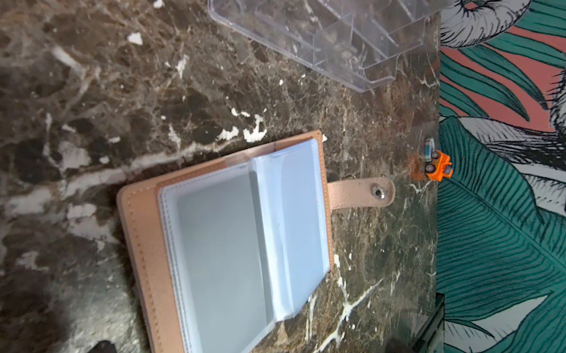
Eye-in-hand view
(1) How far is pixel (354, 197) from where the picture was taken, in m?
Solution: About 0.243 m.
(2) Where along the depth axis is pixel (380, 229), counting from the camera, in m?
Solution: About 0.355 m.
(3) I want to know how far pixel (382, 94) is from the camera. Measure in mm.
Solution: About 359 mm.
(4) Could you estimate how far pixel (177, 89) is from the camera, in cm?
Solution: About 13.1 cm.
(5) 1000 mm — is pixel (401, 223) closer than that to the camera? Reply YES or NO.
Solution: YES.
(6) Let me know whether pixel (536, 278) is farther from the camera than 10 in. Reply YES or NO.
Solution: YES.
